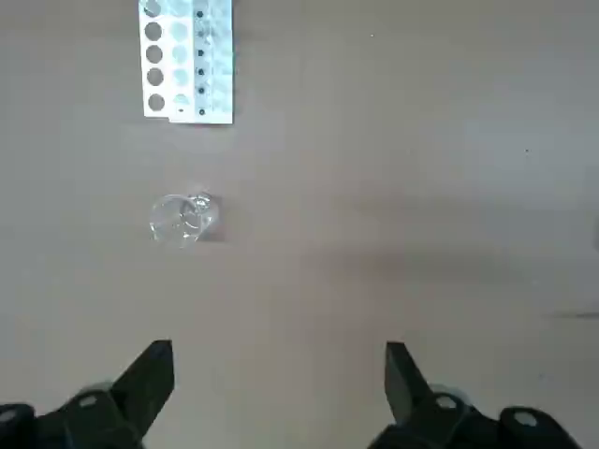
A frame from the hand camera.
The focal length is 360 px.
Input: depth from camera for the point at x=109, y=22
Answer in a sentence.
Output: The distance from the camera to the point at x=109, y=22 is 55.9 cm.
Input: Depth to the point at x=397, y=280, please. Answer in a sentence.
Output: The depth at the point at x=397, y=280 is 61.7 cm.
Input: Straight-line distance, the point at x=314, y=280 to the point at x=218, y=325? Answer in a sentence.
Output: Measured in 3D, the distance from the point at x=314, y=280 to the point at x=218, y=325 is 19.2 cm.
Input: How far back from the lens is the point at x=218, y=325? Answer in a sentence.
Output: The point at x=218, y=325 has a depth from the camera of 64.6 cm.
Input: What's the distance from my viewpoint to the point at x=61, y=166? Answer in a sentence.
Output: By my estimate, the point at x=61, y=166 is 60.4 cm from the camera.
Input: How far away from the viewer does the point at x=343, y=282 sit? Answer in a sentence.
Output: In this image, the depth of the point at x=343, y=282 is roughly 62.1 cm.
